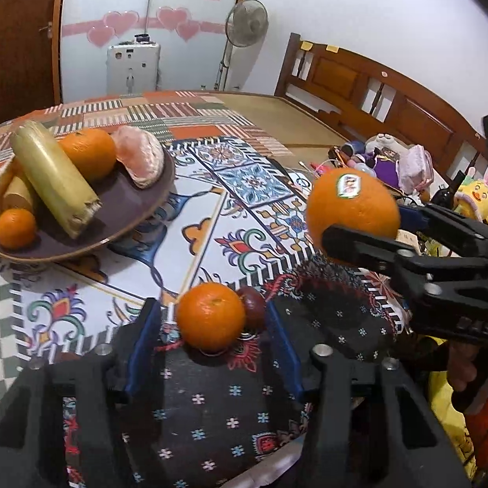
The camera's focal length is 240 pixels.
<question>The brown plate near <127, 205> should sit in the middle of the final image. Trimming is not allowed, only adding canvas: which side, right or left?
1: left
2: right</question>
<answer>1</answer>
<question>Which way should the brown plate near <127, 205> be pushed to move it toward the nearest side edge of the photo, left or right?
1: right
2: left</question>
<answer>2</answer>
